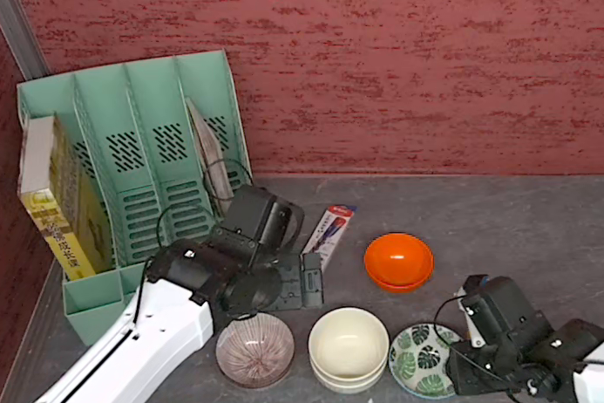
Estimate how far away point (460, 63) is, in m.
1.069
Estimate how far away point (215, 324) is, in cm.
56.3
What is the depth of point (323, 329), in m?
0.926
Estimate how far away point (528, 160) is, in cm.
124.8
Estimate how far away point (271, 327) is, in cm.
95.1
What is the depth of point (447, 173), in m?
1.261
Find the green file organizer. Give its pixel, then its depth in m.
(155, 138), 1.139 m
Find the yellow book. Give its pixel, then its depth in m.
(64, 195), 0.897 m
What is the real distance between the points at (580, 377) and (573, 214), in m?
0.655
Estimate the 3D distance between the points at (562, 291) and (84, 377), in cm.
81.8
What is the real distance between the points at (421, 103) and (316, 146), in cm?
22.1
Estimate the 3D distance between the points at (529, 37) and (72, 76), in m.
0.738
